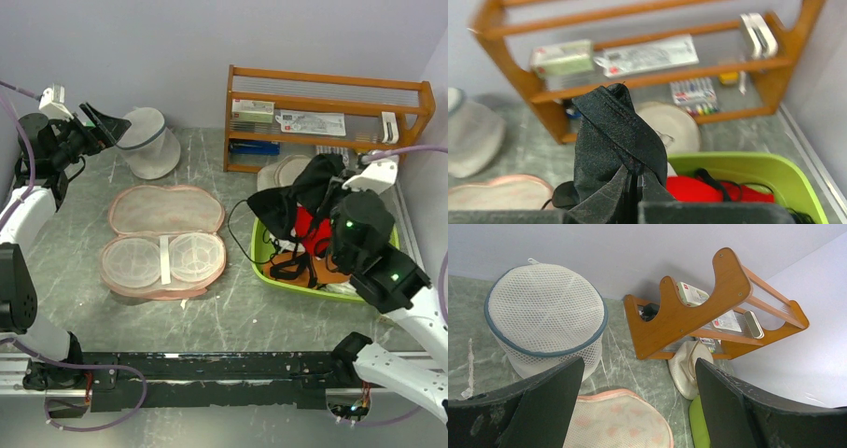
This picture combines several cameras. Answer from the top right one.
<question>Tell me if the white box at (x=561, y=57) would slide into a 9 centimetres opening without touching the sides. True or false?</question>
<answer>true</answer>
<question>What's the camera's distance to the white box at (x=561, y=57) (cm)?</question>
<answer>It's roughly 46.8 centimetres from the lens.</answer>
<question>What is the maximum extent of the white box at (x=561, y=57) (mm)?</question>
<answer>Best guess, 120 millimetres.</answer>
